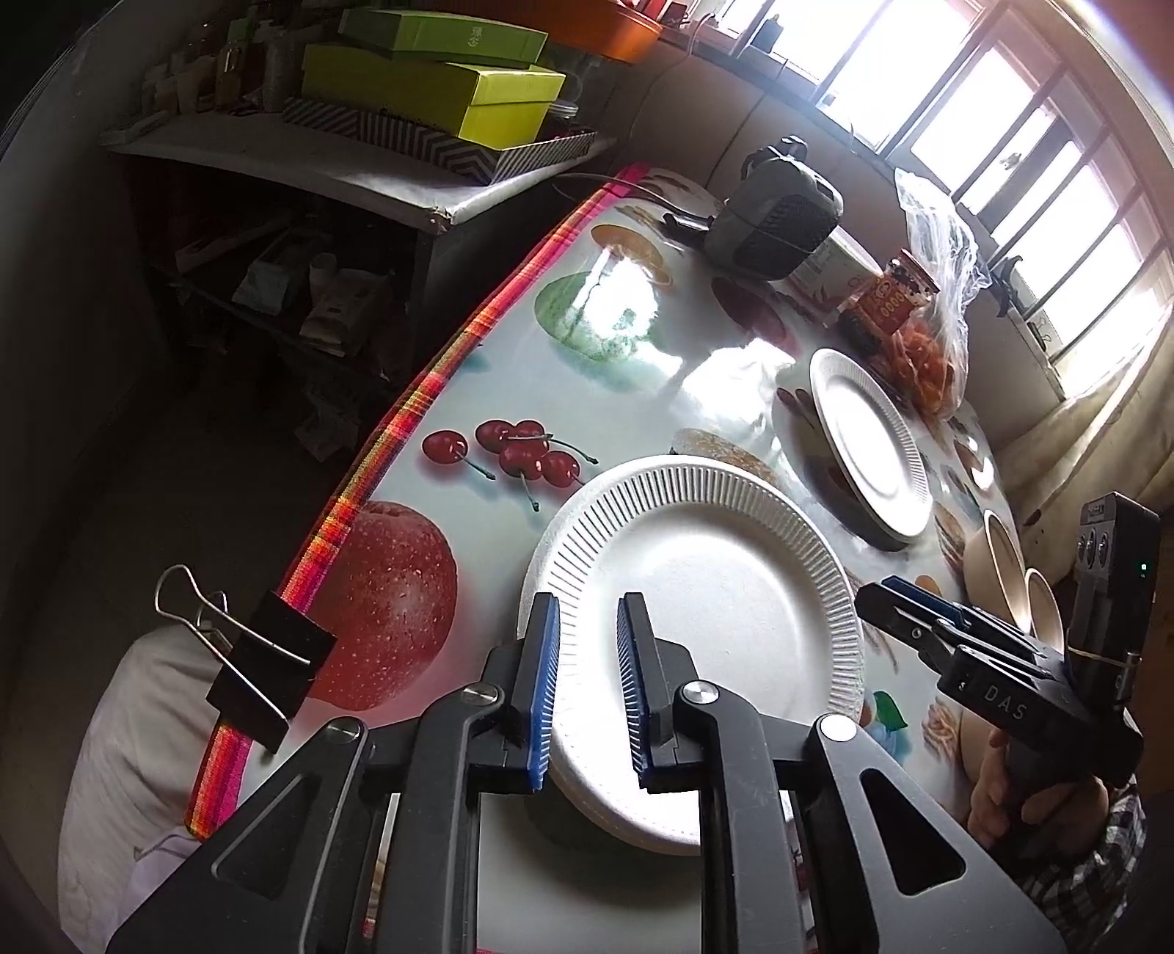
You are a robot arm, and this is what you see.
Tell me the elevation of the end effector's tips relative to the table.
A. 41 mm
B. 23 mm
A.
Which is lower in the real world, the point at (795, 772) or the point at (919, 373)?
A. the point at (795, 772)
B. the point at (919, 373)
B.
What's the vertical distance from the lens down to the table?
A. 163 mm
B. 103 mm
A.
